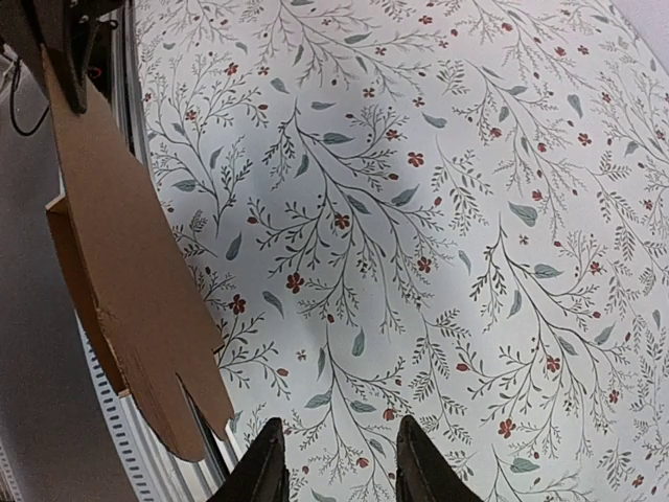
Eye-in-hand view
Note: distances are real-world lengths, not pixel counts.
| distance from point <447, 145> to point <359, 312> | 18.7 centimetres |
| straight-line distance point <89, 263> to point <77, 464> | 45.7 centimetres |
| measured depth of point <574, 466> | 26.4 centimetres |
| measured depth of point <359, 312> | 32.6 centimetres |
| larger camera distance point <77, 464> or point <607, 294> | point <77, 464> |
